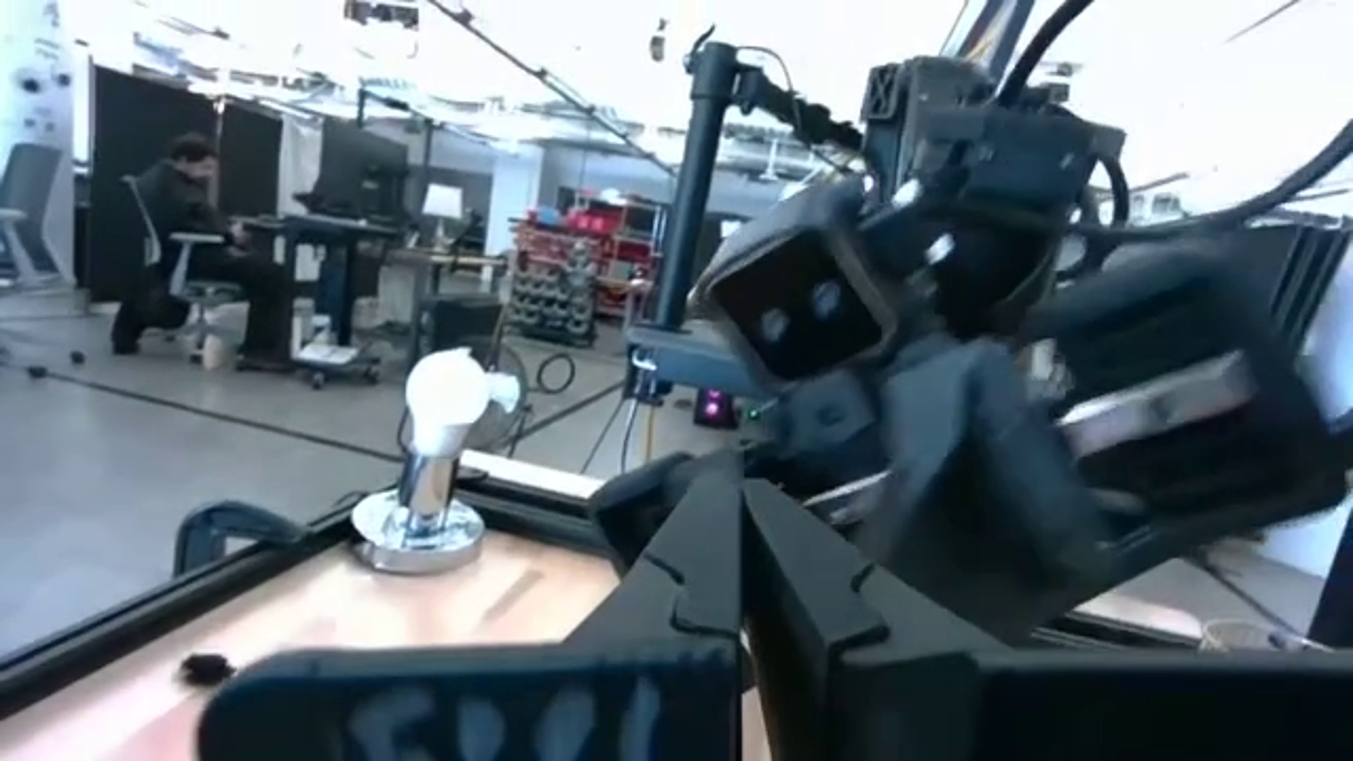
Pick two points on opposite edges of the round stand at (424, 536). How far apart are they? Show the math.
Physical size ≈ 8.8 cm
Edge pixels: (356, 527), (480, 544)
Size in the image = √((480 - 356)² + (544 - 527)²) = 125 px
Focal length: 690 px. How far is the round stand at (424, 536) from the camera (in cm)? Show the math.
Distance from the camera = focal length · physical size / size in the image = 690 · 8.8 / 125 = 48.6 cm
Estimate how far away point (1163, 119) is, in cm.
387.6
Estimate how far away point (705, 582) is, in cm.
7.1
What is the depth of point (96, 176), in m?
3.69
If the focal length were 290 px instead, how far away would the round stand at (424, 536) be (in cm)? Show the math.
Distance from the camera = focal length · physical size / size in the image = 290 · 8.8 / 125 = 20.4 cm
